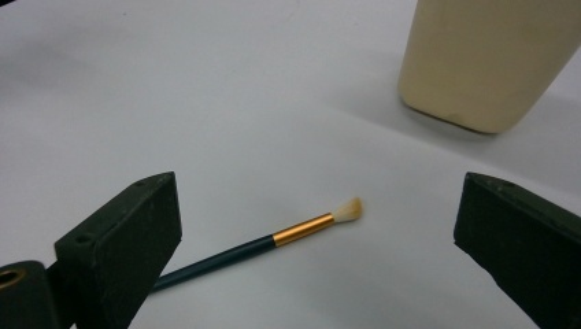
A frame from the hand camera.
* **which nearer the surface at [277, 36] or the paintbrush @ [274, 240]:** The paintbrush @ [274, 240]
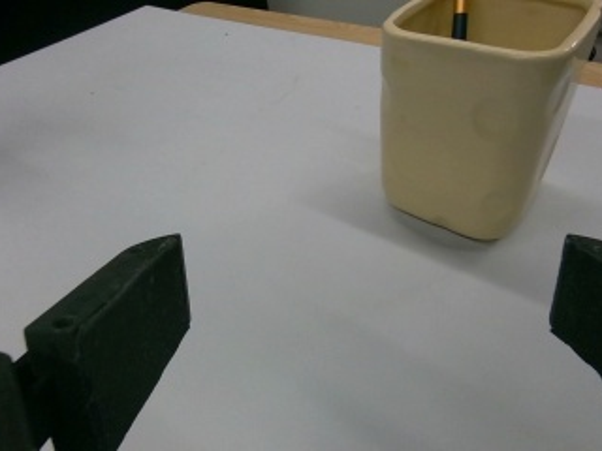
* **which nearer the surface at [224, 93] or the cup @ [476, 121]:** The cup @ [476, 121]
